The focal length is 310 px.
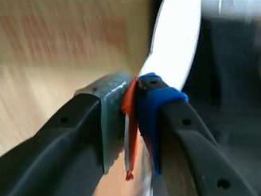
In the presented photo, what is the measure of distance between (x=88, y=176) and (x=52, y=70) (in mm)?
104

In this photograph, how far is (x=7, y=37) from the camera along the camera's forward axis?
0.170m

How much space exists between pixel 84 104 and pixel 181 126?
1.08 inches

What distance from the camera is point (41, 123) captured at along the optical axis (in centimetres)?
25.2

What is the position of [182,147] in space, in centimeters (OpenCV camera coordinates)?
(1.2, 1.1, 7.2)

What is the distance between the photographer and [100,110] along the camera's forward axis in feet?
0.294

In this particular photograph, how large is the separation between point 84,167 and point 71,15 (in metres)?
0.085

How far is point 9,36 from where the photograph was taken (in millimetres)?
169

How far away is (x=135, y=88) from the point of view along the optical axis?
10.7cm

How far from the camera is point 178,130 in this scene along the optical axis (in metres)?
0.077

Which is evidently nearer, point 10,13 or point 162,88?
point 162,88

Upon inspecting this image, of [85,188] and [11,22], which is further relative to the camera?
[11,22]

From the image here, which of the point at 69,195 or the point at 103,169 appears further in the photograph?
the point at 103,169

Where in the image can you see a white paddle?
[175, 32]

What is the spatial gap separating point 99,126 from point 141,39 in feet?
0.223

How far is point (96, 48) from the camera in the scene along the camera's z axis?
160 mm

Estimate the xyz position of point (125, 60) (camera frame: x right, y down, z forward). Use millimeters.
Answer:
(-2, -20, 161)

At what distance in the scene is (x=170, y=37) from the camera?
14.5 centimetres
